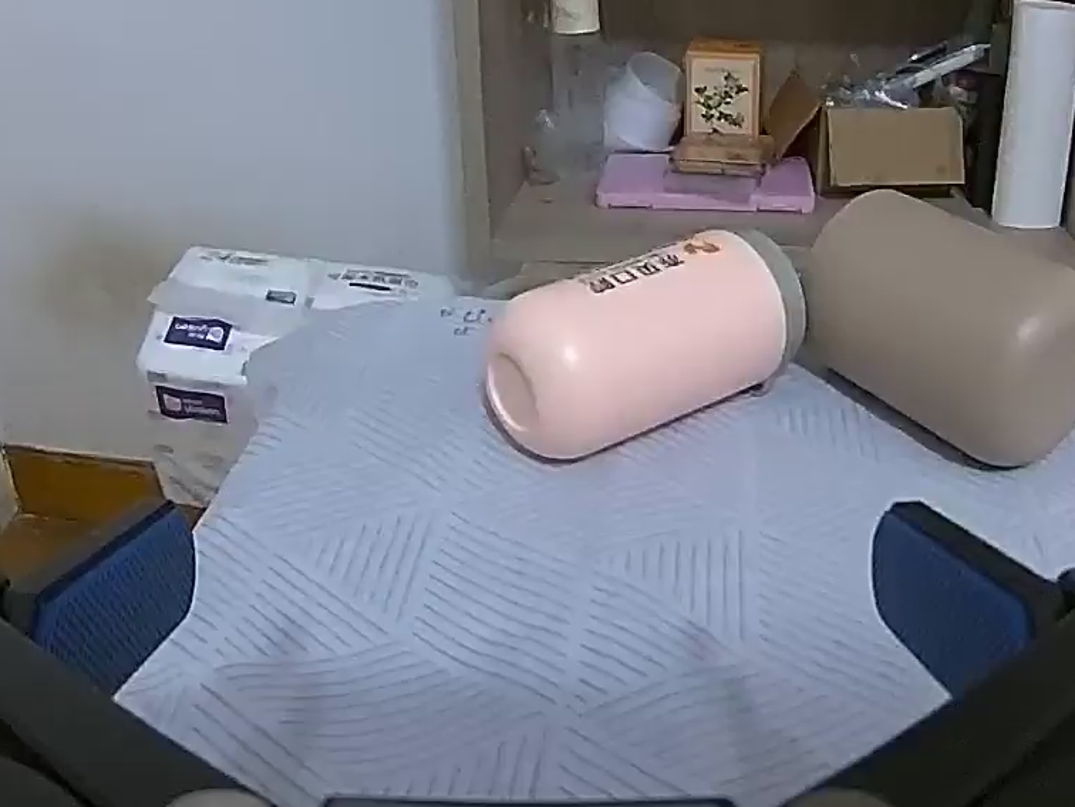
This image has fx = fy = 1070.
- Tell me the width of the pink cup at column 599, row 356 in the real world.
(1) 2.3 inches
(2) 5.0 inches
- 1
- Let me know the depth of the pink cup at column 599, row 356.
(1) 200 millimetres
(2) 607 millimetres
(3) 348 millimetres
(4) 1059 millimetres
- 3
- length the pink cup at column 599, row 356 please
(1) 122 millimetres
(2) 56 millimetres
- 1
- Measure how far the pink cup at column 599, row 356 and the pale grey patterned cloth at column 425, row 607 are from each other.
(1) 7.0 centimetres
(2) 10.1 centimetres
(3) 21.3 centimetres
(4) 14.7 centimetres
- 2
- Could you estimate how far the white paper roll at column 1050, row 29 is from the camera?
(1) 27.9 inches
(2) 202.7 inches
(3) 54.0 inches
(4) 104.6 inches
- 1
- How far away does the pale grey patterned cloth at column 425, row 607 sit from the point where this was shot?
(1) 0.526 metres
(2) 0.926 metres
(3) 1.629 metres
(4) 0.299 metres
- 4
